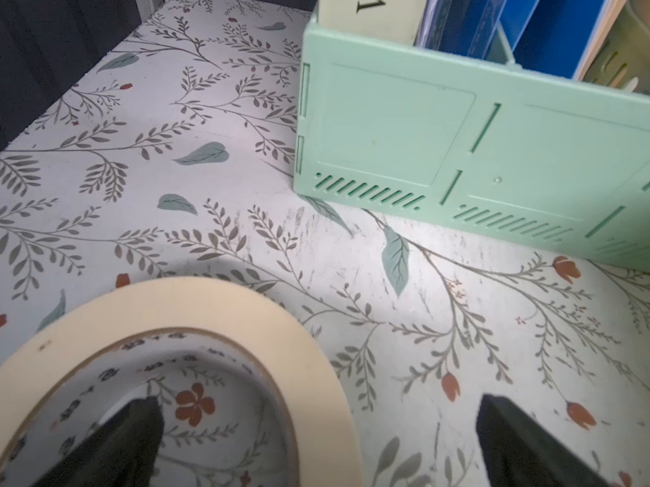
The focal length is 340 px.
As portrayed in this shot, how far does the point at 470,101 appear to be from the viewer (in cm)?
13.7

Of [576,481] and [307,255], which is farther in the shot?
[307,255]

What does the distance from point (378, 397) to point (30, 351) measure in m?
0.125

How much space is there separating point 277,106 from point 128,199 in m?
0.118

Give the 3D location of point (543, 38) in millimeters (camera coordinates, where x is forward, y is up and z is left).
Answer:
(163, 95, -107)

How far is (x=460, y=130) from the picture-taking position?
0.488 ft

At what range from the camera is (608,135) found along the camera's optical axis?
139 millimetres

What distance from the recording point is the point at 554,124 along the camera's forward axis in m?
0.139

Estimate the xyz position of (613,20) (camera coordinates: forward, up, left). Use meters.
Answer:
(0.168, 0.106, -0.145)

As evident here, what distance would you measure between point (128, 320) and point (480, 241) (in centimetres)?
17.8

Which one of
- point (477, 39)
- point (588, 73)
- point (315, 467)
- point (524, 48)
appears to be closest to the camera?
point (315, 467)

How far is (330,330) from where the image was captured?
0.158 meters

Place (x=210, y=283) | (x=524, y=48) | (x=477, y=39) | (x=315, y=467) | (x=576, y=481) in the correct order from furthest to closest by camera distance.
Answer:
1. (x=524, y=48)
2. (x=477, y=39)
3. (x=210, y=283)
4. (x=315, y=467)
5. (x=576, y=481)

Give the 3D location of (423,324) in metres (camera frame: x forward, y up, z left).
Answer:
(0.165, -0.036, -0.047)

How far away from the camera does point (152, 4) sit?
0.335 metres

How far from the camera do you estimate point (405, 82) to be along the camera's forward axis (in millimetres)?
135

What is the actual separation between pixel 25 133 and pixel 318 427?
232 mm

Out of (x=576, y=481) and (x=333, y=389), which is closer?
(x=576, y=481)

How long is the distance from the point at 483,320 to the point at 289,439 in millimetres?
112

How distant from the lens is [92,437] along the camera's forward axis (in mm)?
78

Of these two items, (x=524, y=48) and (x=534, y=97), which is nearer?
(x=534, y=97)

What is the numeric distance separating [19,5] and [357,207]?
28.0 cm

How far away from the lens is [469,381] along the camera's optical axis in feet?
0.505
